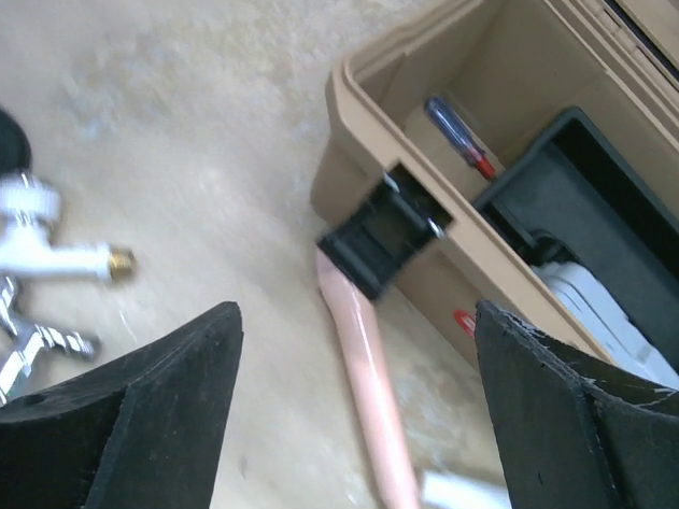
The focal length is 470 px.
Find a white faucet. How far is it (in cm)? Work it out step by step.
Pixel: (23, 257)
Edge pixels: (37, 178), (46, 277)
Size in pixels = √((46 − 37)² + (277 − 178)²) = 99 px
Physical size ≈ 7.1 cm
Depth = focal length × physical size / size in pixels = 470 × 7.1 / 99 = 33.7 cm
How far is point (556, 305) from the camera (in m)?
0.273
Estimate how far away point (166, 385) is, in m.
0.090
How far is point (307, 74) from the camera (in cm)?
46.9
